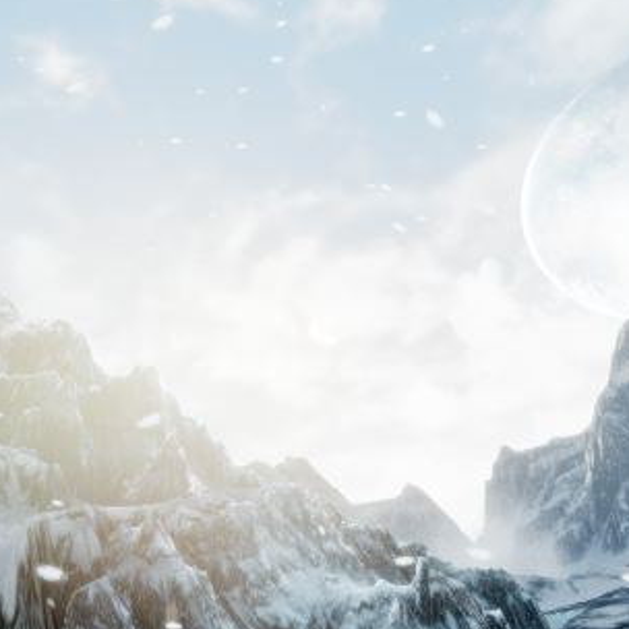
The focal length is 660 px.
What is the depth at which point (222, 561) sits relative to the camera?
926 centimetres

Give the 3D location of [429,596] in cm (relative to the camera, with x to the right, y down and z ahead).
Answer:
(126, 324, 749)

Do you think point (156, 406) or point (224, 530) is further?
point (156, 406)

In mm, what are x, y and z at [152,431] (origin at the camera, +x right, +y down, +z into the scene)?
(-6988, 5049, 27222)

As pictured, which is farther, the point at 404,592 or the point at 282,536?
the point at 282,536

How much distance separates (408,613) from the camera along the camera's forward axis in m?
7.37

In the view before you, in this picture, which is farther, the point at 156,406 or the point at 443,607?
the point at 156,406

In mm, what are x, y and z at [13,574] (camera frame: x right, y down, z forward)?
(-3736, 3226, 7687)

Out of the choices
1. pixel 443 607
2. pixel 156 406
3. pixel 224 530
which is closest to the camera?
pixel 443 607

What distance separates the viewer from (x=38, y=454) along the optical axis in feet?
74.9

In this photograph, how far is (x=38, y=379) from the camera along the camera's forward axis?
88.8 ft

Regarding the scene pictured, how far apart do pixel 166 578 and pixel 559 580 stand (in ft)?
187

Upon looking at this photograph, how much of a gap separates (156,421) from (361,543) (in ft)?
58.8

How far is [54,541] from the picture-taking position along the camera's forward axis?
862 centimetres

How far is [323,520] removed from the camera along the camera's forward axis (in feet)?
34.8

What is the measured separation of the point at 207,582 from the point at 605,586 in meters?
55.8

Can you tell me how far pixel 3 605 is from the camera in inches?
294

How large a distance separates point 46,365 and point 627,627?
26.1 m

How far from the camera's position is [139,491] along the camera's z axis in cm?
2283

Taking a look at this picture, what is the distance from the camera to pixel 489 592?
11221mm

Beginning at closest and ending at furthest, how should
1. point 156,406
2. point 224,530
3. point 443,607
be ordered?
point 443,607
point 224,530
point 156,406

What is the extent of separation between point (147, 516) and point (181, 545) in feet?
2.27

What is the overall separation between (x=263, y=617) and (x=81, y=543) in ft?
8.82
